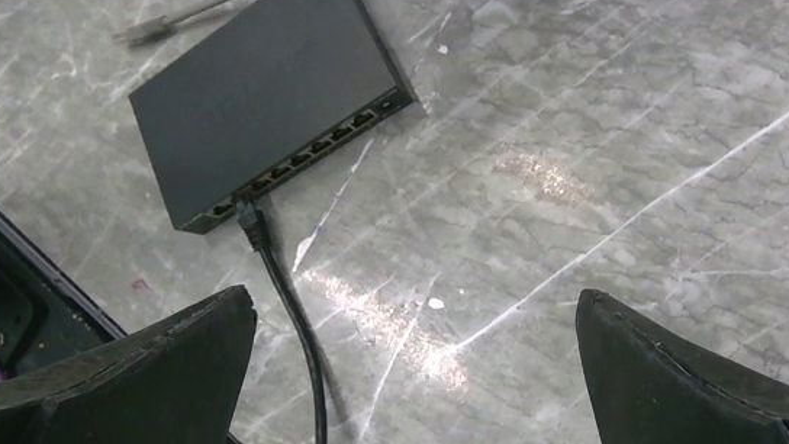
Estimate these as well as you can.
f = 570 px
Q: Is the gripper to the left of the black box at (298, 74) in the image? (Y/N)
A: N.
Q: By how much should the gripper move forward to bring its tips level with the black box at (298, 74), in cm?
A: 19.3
